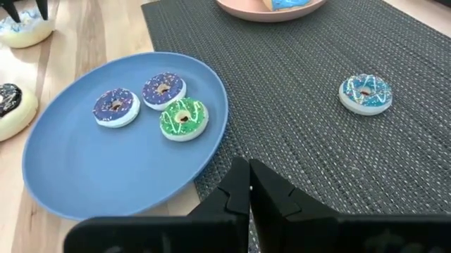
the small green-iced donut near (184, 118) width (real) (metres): 0.05
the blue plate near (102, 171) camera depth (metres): 0.21
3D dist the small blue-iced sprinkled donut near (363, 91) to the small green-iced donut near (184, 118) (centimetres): 18
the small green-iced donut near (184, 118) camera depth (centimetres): 23
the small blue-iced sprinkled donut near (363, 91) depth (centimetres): 23
